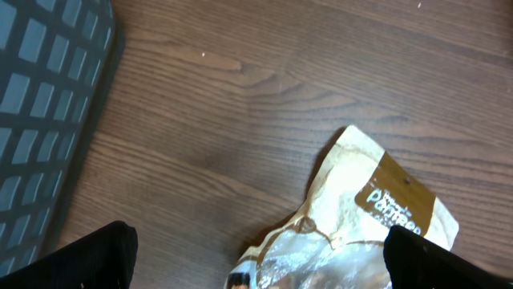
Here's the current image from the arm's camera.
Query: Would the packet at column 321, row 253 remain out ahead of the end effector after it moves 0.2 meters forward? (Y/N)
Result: N.
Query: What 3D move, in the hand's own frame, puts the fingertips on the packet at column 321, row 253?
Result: Right 6.3 centimeters, then down 13.4 centimeters, then forward 11.0 centimeters.
